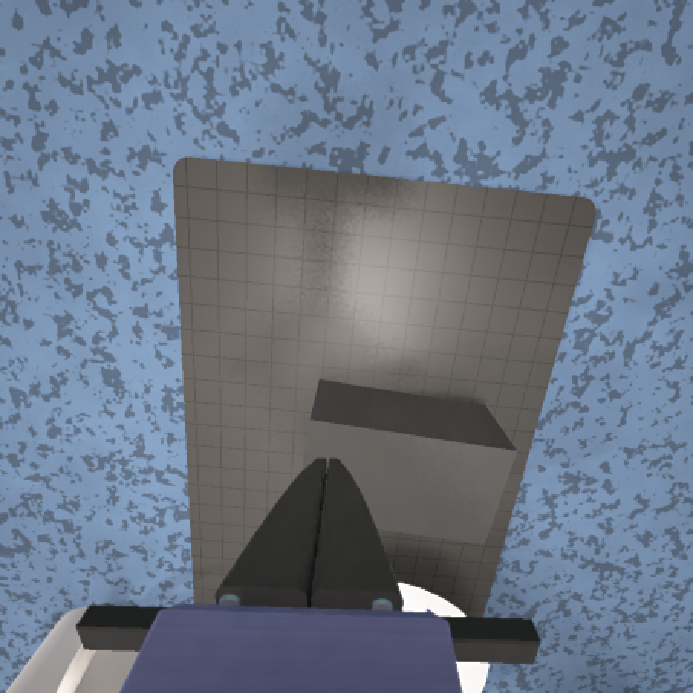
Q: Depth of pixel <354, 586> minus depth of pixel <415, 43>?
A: Approx. -9 cm.
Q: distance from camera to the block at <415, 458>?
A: Approx. 19 cm.
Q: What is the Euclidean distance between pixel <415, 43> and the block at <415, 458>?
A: Approx. 20 cm.
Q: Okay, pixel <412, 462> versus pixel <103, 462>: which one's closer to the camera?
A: Pixel <412, 462>.
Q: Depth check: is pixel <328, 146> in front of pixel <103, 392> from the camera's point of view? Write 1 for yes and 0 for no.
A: 1
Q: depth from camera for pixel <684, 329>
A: Approx. 22 cm.
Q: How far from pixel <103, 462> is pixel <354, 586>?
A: Approx. 23 cm.
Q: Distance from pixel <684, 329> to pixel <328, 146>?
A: Approx. 23 cm.
